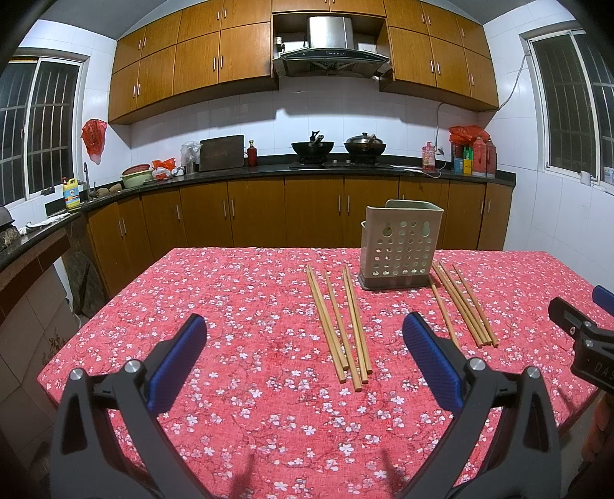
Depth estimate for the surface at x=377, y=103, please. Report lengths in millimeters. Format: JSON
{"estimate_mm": 1701}
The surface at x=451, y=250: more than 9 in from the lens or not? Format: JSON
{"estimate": true}
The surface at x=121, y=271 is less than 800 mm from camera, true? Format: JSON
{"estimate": false}
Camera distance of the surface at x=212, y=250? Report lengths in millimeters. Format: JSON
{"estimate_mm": 552}
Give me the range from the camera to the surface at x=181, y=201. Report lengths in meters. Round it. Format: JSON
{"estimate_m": 1.47}
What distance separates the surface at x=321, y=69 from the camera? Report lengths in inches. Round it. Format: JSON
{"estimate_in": 57}
